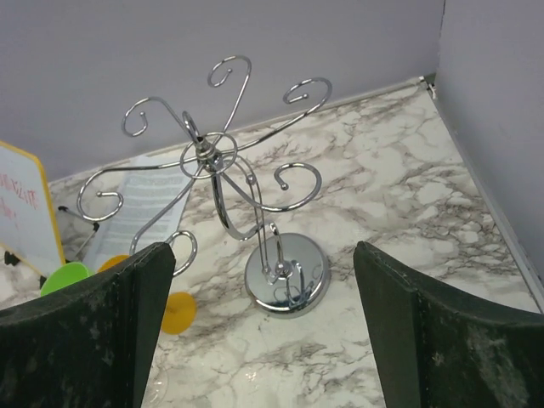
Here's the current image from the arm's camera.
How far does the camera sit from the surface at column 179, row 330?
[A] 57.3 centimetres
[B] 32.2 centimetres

[A] 57.3 centimetres

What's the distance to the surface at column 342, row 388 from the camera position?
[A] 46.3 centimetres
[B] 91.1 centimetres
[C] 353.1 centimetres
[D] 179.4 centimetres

[A] 46.3 centimetres

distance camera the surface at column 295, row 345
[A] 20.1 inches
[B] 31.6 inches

[A] 20.1 inches

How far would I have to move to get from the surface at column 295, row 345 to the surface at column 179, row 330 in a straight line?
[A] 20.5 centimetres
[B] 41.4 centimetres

[A] 20.5 centimetres

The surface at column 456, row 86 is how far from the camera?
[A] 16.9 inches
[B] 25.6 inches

[B] 25.6 inches

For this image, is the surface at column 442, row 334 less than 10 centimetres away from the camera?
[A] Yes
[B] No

[A] Yes

